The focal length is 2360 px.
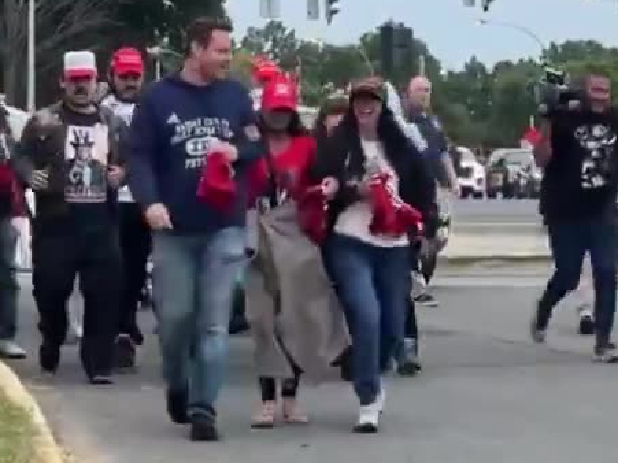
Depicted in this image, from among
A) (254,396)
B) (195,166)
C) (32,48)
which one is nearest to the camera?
(195,166)

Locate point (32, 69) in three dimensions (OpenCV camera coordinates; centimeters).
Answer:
(-583, -343, 5061)

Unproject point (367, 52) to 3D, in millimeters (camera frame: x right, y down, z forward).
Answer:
(855, -2596, 34309)

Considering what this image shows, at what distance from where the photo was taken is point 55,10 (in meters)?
59.0

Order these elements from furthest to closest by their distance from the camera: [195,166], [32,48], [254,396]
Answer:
[32,48], [254,396], [195,166]

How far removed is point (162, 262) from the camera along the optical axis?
10280 millimetres

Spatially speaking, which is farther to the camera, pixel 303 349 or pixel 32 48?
pixel 32 48

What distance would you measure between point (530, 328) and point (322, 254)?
5.50 metres

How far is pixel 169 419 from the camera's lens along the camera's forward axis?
11.2 m

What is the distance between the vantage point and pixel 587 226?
14011 millimetres

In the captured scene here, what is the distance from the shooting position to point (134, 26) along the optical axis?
6422 centimetres

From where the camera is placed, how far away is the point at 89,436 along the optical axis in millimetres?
10701

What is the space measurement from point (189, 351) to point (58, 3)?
48785 millimetres

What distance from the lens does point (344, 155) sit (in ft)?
35.3

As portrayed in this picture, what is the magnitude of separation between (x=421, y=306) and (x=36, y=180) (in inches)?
268

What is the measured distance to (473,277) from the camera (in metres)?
25.4

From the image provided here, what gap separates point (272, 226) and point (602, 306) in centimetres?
359

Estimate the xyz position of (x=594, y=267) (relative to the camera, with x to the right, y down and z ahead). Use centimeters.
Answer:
(171, 22, 1408)

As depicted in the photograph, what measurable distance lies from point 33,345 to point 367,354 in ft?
16.6

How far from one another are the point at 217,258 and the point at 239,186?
0.33 m

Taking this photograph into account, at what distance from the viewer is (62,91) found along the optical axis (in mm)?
13548

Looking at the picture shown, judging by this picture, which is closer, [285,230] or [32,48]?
[285,230]
